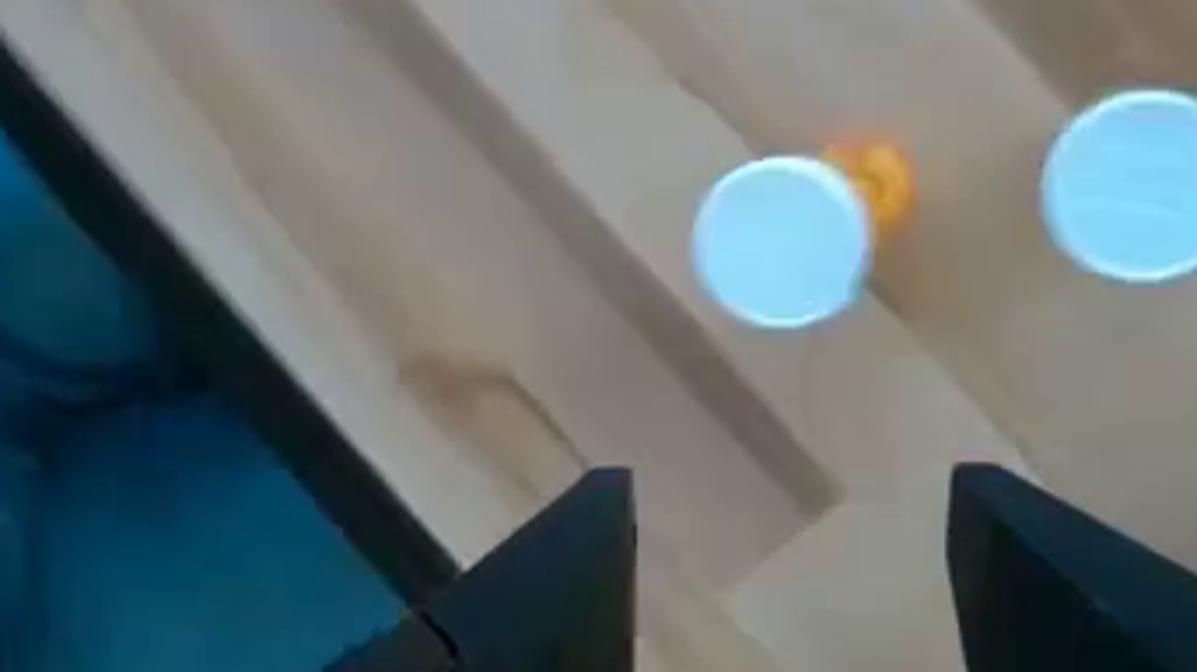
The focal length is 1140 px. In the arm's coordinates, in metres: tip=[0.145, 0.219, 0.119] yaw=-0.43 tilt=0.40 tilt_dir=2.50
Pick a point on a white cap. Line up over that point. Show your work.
White cap: at (785, 225)
Going straight down, the gripper lands at: (1005, 242)
Gap right in the image ≈ -0.025 m
Gap up in the image ≈ 0.014 m
Image right, in the arm's axes = (cos(yaw), sin(yaw)) = (cos(-0.43), sin(-0.43)) = (0.909, -0.417)
Image up, in the arm's axes = (-sin(yaw), cos(yaw)) = (0.417, 0.909)
Move = gap right × image right + gap up × image up = -0.025 × (0.909, -0.417) + 0.014 × (0.417, 0.909) = (-0.017, 0.023) m
New position = tip + move = (0.145, 0.219) + (-0.017, 0.023) = (0.128, 0.242) m
Length of the move = √((-0.017)² + 0.023²) = 0.029 m
Lined up to begin with (within 0.02 m)? 0.029 ≥ 0.02, so no
